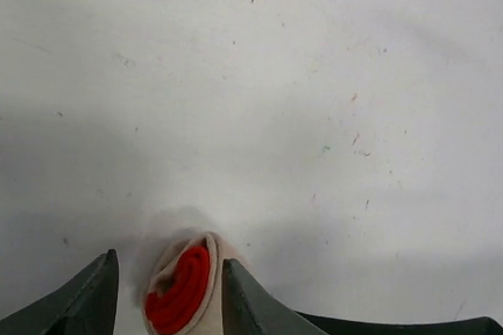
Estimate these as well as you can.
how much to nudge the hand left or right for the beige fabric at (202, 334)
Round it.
From here, 0.01 metres to the right.
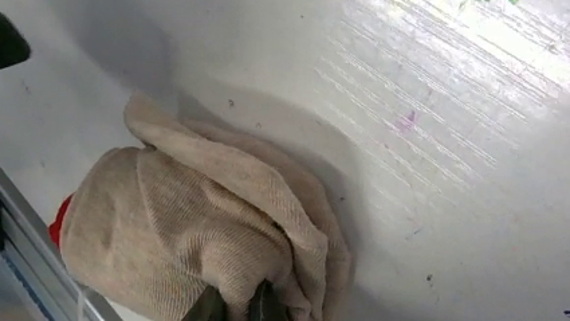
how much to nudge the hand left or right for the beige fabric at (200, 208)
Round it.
From here, 0.01 metres to the left.
